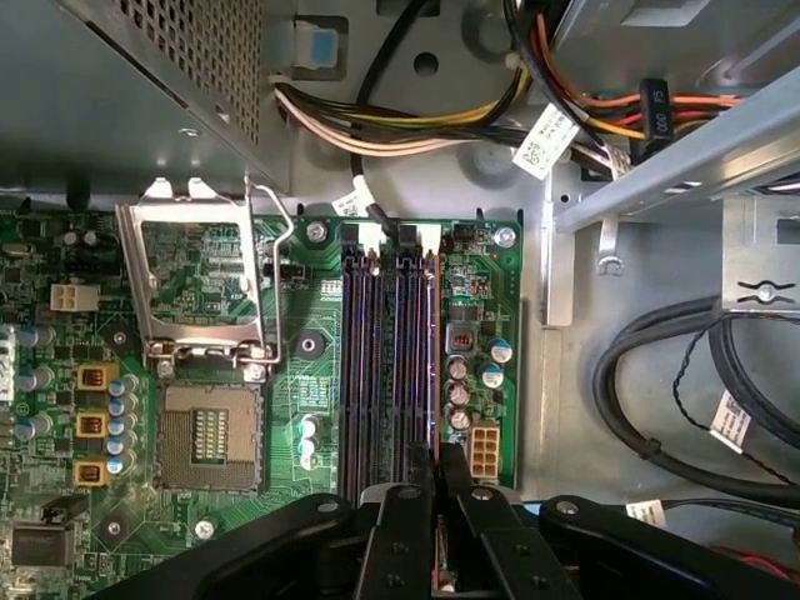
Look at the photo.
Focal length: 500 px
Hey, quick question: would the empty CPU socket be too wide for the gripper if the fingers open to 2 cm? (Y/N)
Y
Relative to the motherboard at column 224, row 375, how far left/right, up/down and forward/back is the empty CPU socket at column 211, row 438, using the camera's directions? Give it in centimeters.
left: 0.5 cm, down: 2.4 cm, forward: 0.1 cm
